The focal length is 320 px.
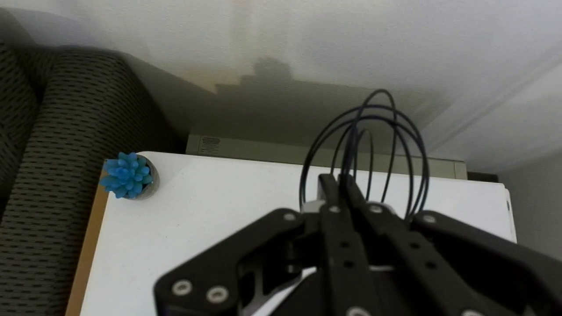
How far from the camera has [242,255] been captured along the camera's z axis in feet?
0.319

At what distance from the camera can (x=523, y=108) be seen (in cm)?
68.5

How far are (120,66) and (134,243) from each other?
1.170 ft

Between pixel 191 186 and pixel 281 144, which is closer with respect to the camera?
pixel 191 186

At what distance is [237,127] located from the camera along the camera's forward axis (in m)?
0.922

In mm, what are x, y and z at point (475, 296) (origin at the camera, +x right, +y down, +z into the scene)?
(46, 32, 75)

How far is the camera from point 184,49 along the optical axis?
23.38 inches

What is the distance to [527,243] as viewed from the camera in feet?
3.133

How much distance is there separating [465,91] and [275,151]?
0.557 meters

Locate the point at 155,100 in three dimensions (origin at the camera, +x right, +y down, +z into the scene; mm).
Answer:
(-310, -146, 800)

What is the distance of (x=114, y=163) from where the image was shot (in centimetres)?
40.6

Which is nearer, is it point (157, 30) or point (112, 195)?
point (112, 195)

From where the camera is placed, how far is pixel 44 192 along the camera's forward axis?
0.518 meters

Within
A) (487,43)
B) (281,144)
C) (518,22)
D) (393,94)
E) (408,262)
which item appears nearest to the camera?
(408,262)

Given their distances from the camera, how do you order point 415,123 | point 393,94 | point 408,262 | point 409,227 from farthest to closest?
point 415,123, point 393,94, point 409,227, point 408,262

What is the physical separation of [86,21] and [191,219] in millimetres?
378

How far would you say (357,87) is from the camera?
2.181ft

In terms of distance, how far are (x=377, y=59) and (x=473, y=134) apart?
0.425 m

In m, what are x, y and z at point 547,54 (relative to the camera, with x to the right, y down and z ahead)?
(0.432, -0.170, 0.523)

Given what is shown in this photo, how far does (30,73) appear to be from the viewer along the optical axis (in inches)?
23.73

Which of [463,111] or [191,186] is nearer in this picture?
[191,186]

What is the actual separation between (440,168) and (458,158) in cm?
6.1

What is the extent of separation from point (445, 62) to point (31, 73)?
0.755 m
